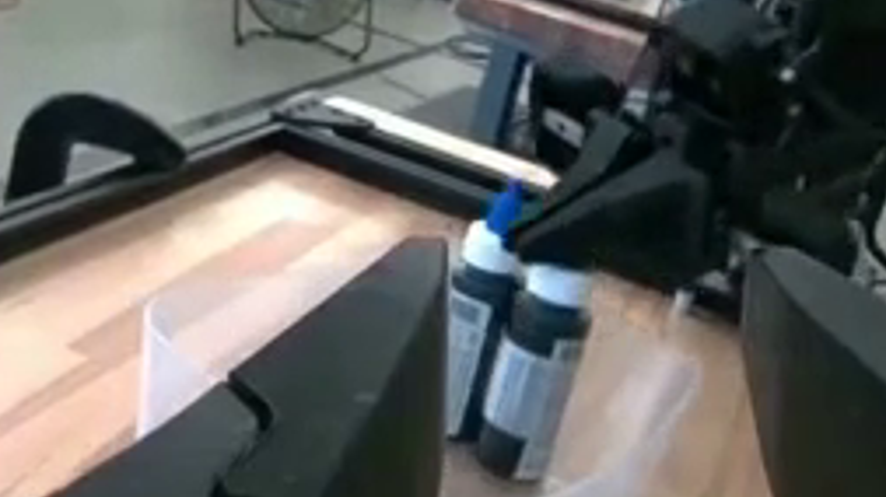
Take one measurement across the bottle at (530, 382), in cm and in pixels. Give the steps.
True size ≈ 10.4 cm
Opposite edges: (502, 477), (565, 266)
Size in the image = √((565 − 502)² + (477 − 266)²) = 220 px
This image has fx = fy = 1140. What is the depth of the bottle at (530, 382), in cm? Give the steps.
Distance from the camera = focal length × true size ÷ size in the image = 1140 × 10.4 ÷ 220 = 53.9 cm
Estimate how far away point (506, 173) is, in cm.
93.1
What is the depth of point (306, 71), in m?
4.72
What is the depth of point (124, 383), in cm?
52.4
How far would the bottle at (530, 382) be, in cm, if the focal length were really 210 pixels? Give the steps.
Distance from the camera = focal length × true size ÷ size in the image = 210 × 10.4 ÷ 220 = 9.9 cm
